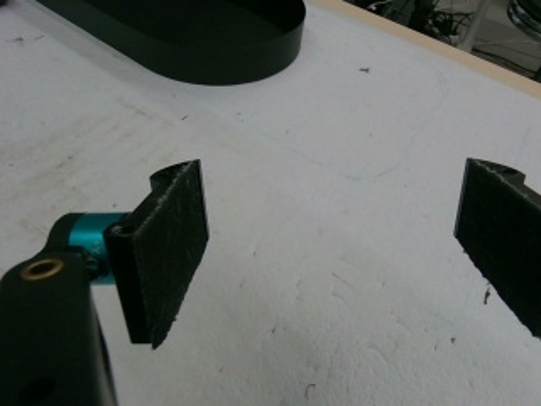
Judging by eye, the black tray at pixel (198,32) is 33.2 cm from the camera.
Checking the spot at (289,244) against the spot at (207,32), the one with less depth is the spot at (289,244).
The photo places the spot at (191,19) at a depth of 34.6 cm.
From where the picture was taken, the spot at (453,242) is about 20.3 cm away.
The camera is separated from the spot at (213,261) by 18.9 cm.
